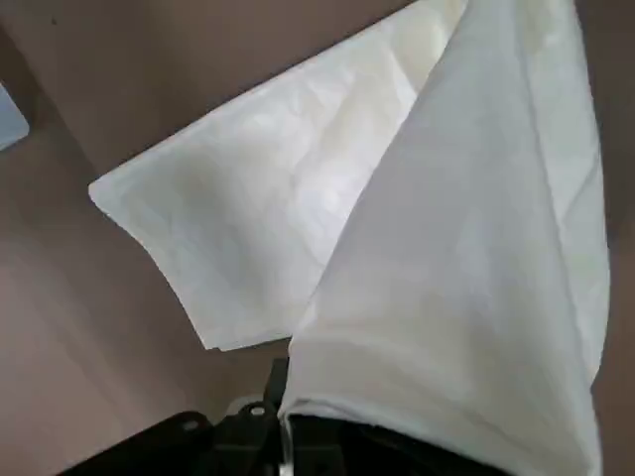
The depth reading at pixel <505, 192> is 5.5 inches.
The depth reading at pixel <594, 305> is 11.8 inches.
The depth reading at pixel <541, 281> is 5.0 inches.
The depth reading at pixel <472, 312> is 4.8 inches.
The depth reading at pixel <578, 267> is 11.3 inches.
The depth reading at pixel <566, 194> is 10.5 inches.
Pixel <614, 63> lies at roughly 10.1 inches from the camera.
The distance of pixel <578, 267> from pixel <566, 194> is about 2.4 inches.
